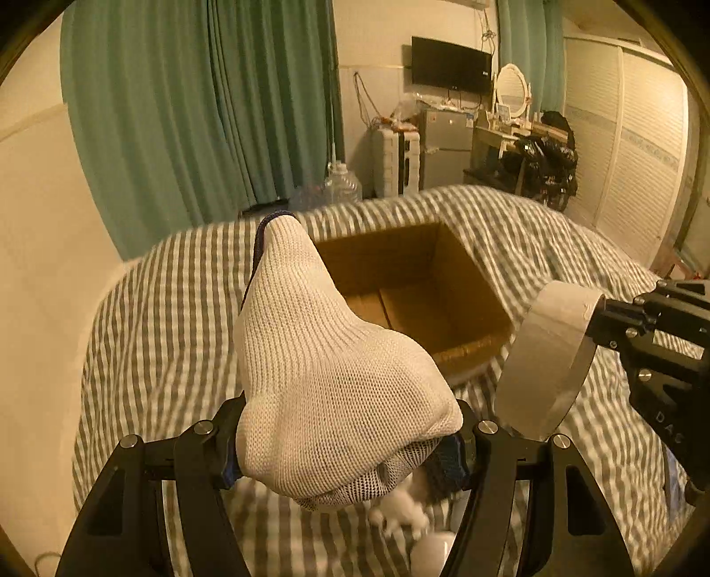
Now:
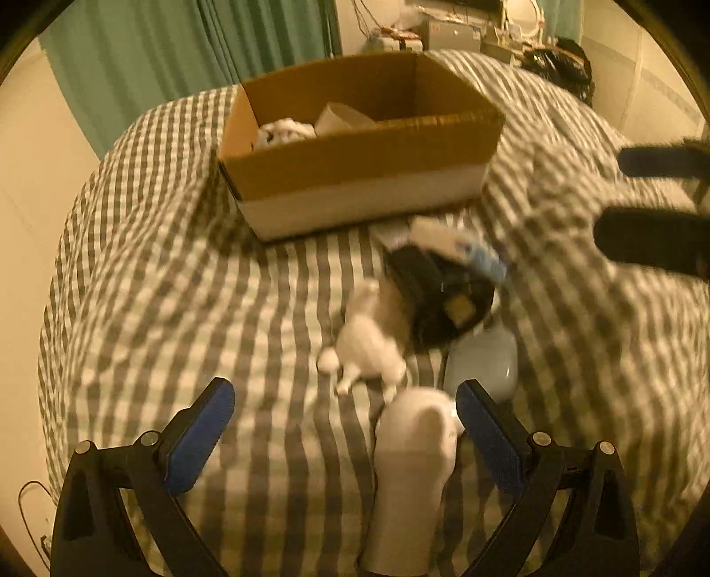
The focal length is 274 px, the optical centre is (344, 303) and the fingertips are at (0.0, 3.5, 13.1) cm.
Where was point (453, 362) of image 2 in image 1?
[456, 510]
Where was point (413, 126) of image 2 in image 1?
[447, 359]
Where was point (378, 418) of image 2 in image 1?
[411, 549]
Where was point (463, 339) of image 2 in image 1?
[463, 496]
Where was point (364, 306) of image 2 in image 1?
[402, 486]
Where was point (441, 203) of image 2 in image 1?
[453, 385]
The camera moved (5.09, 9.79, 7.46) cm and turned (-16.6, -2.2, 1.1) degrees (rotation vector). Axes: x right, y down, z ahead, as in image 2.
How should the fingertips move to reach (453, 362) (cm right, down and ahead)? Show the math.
Same point in image 1: (456, 510)
Lens distortion: too large to triangulate
Depth by eye: about 15.5 cm
Right of the camera: about 6.6 cm
Down from the camera: about 3.6 cm
Offset = (right, down, depth) - fingertips = (6.6, 3.6, 15.5) - (0.0, 3.5, 13.1) = (6.6, 0.1, 2.4) cm
Between the fingers? no
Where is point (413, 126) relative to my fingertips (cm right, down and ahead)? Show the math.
Same point in image 1: (447, 359)
Lens distortion: too large to triangulate
Depth by eye: about 14.7 cm
Right of the camera: about 4.5 cm
Down from the camera: about -11.6 cm
Offset = (right, down, depth) - fingertips = (4.5, -11.6, 14.7) - (0.0, 3.5, 13.1) = (4.5, -15.1, 1.6) cm
Between the fingers? no
